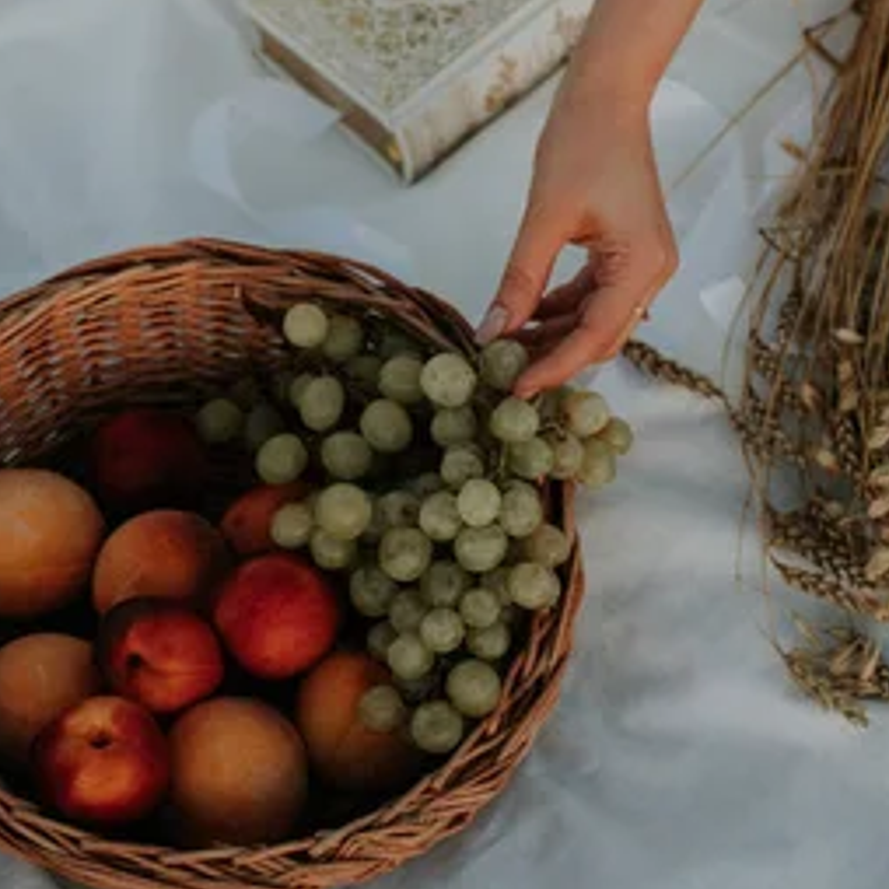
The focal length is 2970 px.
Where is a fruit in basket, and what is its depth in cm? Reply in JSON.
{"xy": [26, 540], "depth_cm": 133.7}
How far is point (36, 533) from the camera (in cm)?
133.9
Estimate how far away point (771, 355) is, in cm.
143.3
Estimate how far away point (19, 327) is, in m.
1.353
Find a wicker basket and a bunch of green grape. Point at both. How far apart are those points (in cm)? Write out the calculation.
Wicker basket: pixel (36, 418), depth ~ 140.5 cm
Bunch of green grape: pixel (421, 502), depth ~ 127.9 cm
Offset across the image ~ 18.6 cm
Depth offset = 140.5 - 127.9 = 12.6 cm
Straight-line distance = sqrt(offset across the image**2 + depth offset**2) = sqrt(18.6**2 + 12.6**2) = 22.5 cm
